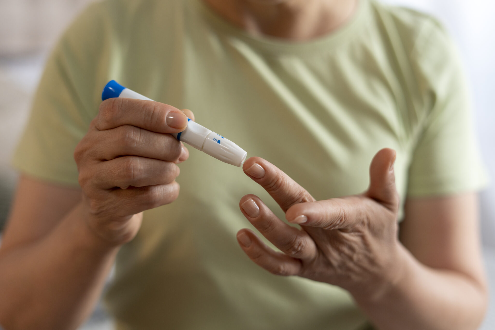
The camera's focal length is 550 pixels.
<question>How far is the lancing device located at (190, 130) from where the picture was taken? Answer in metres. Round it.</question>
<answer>0.35 metres</answer>
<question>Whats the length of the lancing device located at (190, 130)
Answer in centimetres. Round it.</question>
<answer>10 centimetres</answer>
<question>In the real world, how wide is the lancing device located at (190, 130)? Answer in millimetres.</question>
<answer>15 millimetres</answer>
